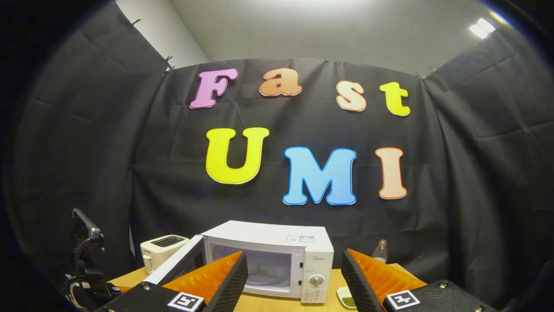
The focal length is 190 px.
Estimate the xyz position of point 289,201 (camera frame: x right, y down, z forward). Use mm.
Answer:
(54, 232, 822)

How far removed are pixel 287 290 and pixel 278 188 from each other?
49.9cm

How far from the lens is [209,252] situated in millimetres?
493

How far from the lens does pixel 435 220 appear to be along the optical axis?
2.207 ft

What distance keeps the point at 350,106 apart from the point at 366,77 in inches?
11.84

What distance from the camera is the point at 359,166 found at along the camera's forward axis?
840 millimetres

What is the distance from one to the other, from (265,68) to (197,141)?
2.043ft

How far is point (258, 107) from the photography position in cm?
96.4

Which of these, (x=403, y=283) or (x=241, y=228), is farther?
(x=241, y=228)

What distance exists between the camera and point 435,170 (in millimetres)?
746

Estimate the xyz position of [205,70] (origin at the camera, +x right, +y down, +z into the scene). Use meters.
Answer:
(-0.475, -0.648, 1.068)

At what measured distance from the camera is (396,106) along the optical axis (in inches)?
35.69

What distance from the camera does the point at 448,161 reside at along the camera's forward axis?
0.697 m

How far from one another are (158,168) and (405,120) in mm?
1413

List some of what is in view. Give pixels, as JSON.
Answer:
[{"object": "microwave", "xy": [291, 253]}]

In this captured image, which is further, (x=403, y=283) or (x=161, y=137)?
(x=161, y=137)

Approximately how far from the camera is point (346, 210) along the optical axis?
2.594 ft

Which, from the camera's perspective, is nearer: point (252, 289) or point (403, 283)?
point (403, 283)
